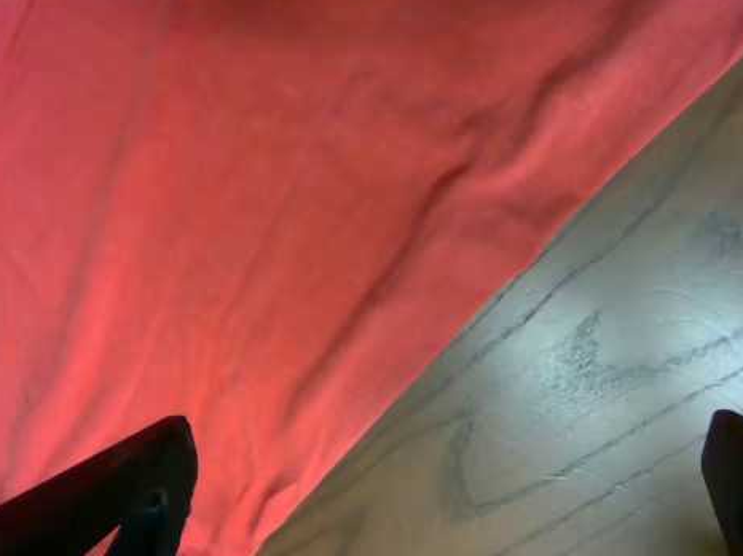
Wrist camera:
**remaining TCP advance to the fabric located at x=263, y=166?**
About 5.1 in

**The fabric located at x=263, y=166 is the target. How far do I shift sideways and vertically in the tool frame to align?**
Left: 2.8 in and up: 0.9 in

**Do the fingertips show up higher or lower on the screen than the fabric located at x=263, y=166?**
Lower

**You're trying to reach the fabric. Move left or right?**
Left

